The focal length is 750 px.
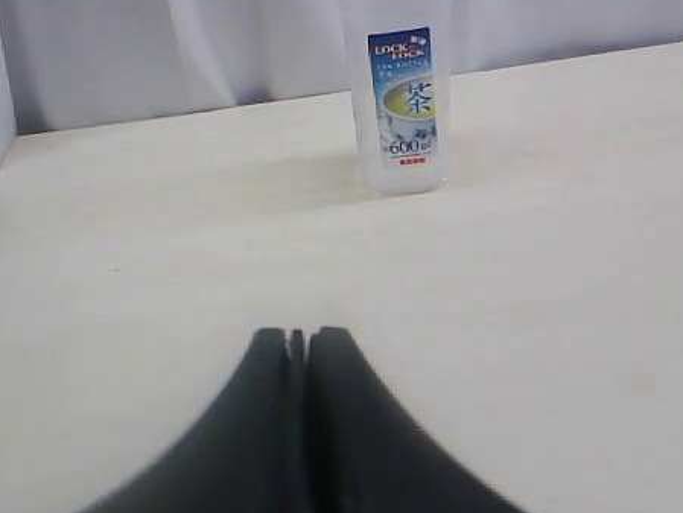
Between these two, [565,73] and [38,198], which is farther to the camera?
[565,73]

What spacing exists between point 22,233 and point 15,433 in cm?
19.7

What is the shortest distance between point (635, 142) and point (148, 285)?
1.166 ft

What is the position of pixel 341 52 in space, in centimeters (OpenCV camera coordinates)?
(0.0, -17.9, 65.1)

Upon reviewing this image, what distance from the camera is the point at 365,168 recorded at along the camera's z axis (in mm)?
523

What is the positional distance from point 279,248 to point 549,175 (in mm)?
195

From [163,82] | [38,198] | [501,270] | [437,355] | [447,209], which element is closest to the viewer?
[437,355]

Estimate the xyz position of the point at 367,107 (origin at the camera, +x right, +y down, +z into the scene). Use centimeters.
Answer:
(1.7, -9.8, 49.0)

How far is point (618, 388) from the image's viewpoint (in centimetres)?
36.0

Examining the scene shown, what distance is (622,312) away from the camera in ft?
1.318

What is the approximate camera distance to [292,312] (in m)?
0.428

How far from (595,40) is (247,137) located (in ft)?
1.071

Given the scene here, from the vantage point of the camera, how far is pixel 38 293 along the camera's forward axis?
0.469 meters

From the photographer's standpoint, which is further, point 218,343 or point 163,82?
point 163,82

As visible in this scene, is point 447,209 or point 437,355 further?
point 447,209

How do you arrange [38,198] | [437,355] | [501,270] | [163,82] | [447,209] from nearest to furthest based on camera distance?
[437,355] < [501,270] < [447,209] < [38,198] < [163,82]

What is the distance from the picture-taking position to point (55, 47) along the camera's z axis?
61.9cm

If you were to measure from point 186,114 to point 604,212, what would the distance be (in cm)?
37.5

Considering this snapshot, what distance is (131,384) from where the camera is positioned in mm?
394

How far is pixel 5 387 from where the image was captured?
40.2cm

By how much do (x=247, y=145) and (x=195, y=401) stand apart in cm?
28.1

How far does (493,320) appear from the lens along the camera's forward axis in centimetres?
40.7

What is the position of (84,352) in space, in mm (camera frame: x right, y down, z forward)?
(-144, 53, 418)
